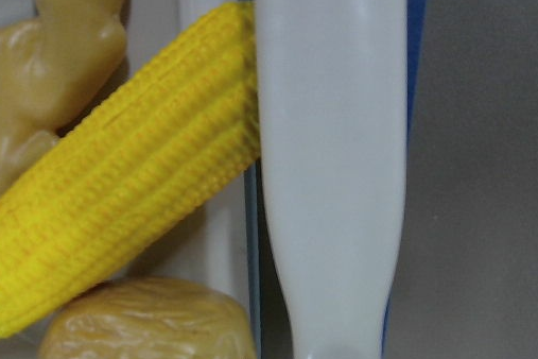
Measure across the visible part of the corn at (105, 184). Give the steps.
Real span: about 4.9 cm
Opposite edges: (64, 137), (154, 241)
Span in the image = sqrt((154 - 64)^2 + (241 - 137)^2) = 138 px
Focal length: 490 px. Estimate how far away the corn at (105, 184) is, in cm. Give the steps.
Depth = focal length * real span / span in the image = 490 * 4.9 / 138 = 17.4 cm
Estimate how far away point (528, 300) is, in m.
0.197
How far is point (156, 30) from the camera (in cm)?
20.2
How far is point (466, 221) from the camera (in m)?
0.196
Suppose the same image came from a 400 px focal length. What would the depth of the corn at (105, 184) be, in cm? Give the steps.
Depth = focal length * real span / span in the image = 400 * 4.9 / 138 = 14.2 cm
